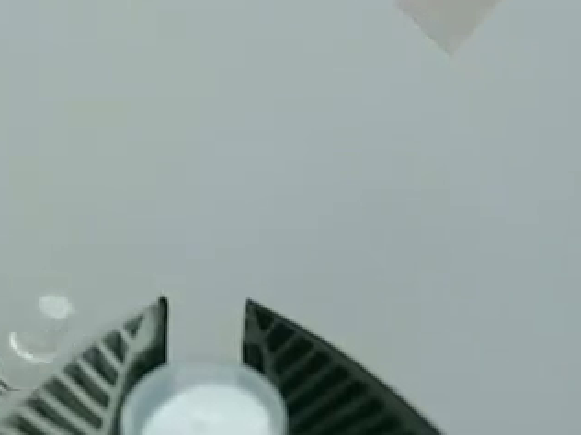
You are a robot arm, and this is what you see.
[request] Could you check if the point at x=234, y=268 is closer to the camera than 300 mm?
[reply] No
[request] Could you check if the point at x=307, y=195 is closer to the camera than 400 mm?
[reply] No
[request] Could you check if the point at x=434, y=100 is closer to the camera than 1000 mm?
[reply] Yes
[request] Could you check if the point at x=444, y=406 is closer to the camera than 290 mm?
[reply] No
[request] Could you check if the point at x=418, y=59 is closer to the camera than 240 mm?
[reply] No
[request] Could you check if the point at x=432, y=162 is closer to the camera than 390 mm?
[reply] No
